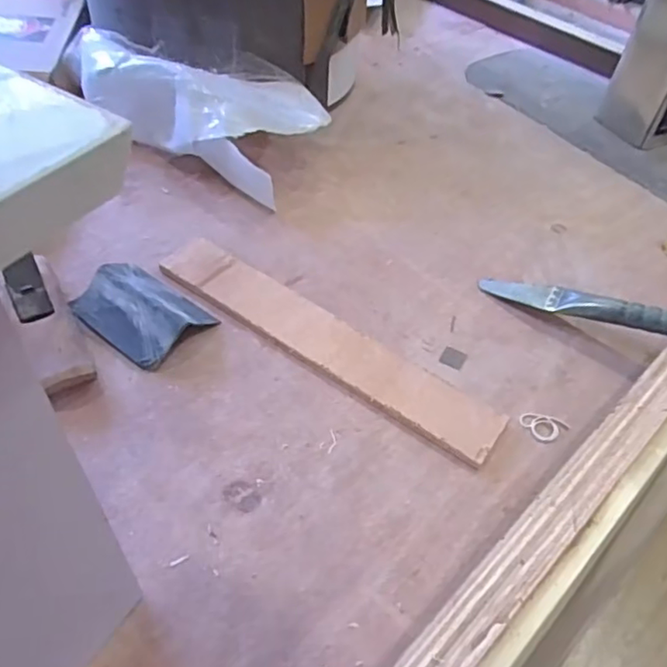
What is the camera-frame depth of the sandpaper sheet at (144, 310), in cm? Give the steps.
Opposite edges: (69, 303), (219, 321)
Actual span across the line of sight ~ 14.5 cm
Span in pixels = sqrt((219 - 69)**2 + (321 - 303)**2) = 151 px
Focal length ~ 600 px
Distance from the camera = focal length * actual span / span in pixels = 600 * 14.5 / 151 = 57.6 cm
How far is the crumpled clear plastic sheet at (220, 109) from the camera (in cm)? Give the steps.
Opposite edges: (89, 28), (298, 134)
Actual span across the line of sight ~ 29.4 cm
Span in pixels = sqrt((298 - 89)**2 + (134 - 28)**2) = 234 px
Distance from the camera = focal length * actual span / span in pixels = 600 * 29.4 / 234 = 75.4 cm
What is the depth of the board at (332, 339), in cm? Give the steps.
Opposite edges: (172, 255), (495, 444)
Actual span across the line of sight ~ 36.2 cm
Span in pixels = sqrt((495 - 172)**2 + (444 - 255)**2) = 374 px
Distance from the camera = focal length * actual span / span in pixels = 600 * 36.2 / 374 = 58.1 cm
